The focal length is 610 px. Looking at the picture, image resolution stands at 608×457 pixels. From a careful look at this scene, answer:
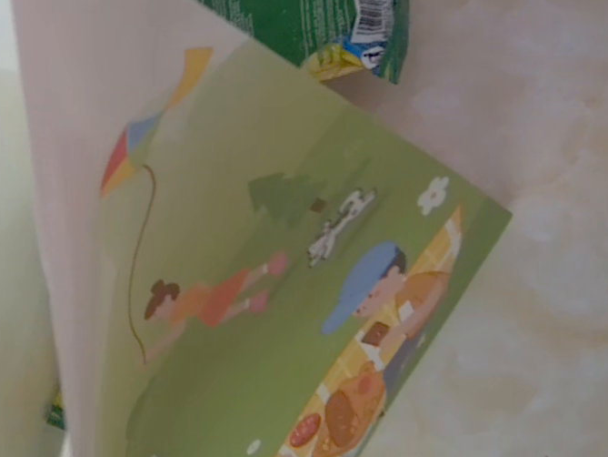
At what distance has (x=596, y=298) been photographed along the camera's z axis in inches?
12.05

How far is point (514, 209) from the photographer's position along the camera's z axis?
0.315 m

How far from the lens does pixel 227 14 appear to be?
312 millimetres

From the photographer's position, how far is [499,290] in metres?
0.313

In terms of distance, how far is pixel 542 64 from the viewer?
0.317 m

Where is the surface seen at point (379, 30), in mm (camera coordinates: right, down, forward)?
(31, -85, 305)

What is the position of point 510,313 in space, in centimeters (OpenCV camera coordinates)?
(7.9, 3.2, 31.2)

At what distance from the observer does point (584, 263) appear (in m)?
0.308

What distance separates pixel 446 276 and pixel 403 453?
0.081 m

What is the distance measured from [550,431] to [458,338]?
0.044m

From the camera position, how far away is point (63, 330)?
72 mm

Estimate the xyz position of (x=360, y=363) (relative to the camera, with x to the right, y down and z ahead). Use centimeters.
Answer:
(1.7, 4.7, 26.0)

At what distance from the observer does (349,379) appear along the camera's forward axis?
0.259 m

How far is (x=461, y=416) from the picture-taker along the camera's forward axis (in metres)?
0.313
